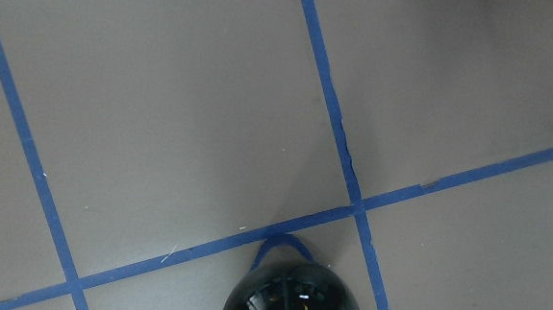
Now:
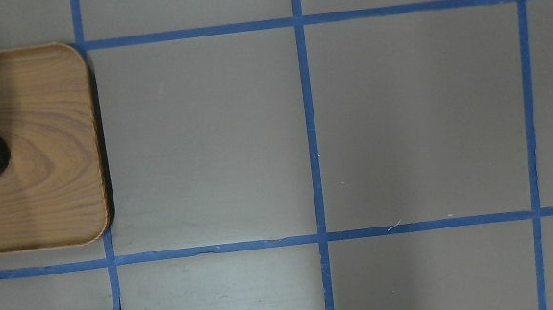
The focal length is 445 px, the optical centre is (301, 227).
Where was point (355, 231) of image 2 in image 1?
[117, 271]
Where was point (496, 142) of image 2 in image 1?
[287, 120]
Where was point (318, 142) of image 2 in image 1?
[41, 157]
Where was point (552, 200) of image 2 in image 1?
[377, 187]
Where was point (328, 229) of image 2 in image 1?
[80, 274]
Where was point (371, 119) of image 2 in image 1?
[108, 114]
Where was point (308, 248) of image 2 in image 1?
[57, 303]
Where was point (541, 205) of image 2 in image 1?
[364, 196]
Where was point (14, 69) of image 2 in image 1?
out of view
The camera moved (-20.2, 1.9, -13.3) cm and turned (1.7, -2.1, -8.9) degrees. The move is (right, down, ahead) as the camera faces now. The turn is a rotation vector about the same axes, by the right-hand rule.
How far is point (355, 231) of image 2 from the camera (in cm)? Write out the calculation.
Match in image 1: (117, 271)
Lens distortion: small
Corrected for the turn = (117, 271) rotated by (-1.7, 2.1, 8.9) degrees = (130, 256)
Shift in x = 130 − 355 = -225 px
Pixels from centre = 130 − 301 = -171 px
Depth = (focal length × move right − pixels from centre × move ahead) ÷ shift = (445 × (-20.2) − (-171) × (-13.3)) ÷ (-225) = (-8989 − 2274.3) ÷ (-225) = -11263.3 ÷ (-225) = 50.1 cm
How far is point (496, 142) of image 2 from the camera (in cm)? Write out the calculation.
Match in image 1: (287, 120)
Lens distortion: small
Corrected for the turn = (287, 120) rotated by (-1.7, 2.1, 8.9) degrees = (319, 134)
Shift in x = 319 − 496 = -177 px
Pixels from centre = 319 − 301 = 18 px
Depth = (focal length × move right − pixels from centre × move ahead) ÷ shift = (445 × (-20.2) − 18 × (-13.3)) ÷ (-177) = (-8989 − (-239.4)) ÷ (-177) = -8749.6 ÷ (-177) = 49.4 cm
